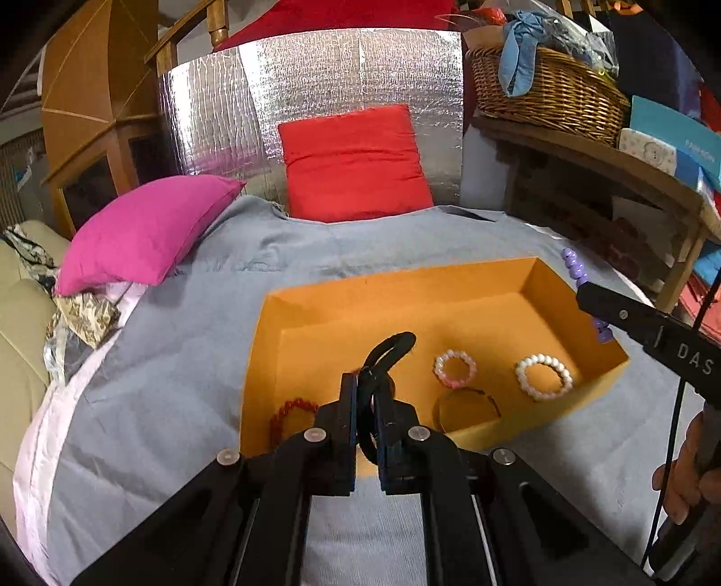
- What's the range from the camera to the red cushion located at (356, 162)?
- 69.1 cm
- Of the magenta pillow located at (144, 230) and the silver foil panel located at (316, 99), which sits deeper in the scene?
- The silver foil panel
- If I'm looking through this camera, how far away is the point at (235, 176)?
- 78.9 cm
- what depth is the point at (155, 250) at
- 32.4 cm
